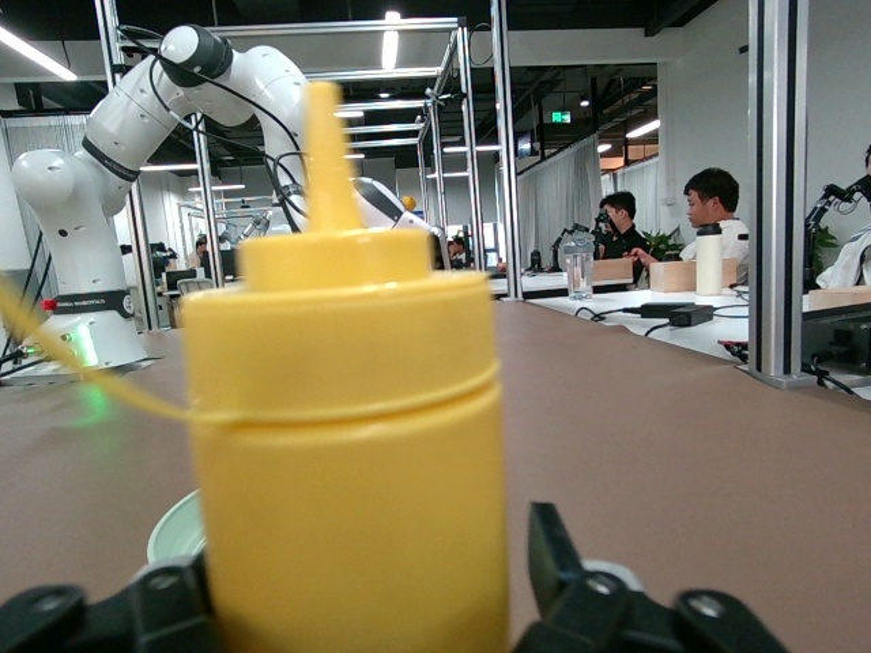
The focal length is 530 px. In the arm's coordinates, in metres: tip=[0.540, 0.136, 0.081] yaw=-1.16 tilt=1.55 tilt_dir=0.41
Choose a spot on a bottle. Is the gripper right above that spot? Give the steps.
Bottle: at (347, 449)
Going straight down, the gripper lands: below the picture
Offset right in the picture: about 0.001 m
Offset up in the picture: about -0.079 m (measured in the arm's xy plane; from this camera angle, the point appears above the landing spot)
Picture right, in the arm's axes = (cos(yaw), sin(yaw)) = (cos(-1.16), sin(-1.16)) = (0.399, -0.917)
Picture up, in the arm's axes = (-sin(yaw), cos(yaw)) = (0.917, 0.399)
Move = offset right * picture right + offset up * picture up = 0.001 * (0.399, -0.917) + (-0.079) * (0.917, 0.399) = (-0.072, -0.032) m
Target = tip + move = (0.540, 0.136) + (-0.072, -0.032) = (0.468, 0.104) m
Distance to move = sqrt((-0.072)^2 + (-0.032)^2) = 0.079 m
Lined up (within 0.02 m)? 0.079 >= 0.02, so no
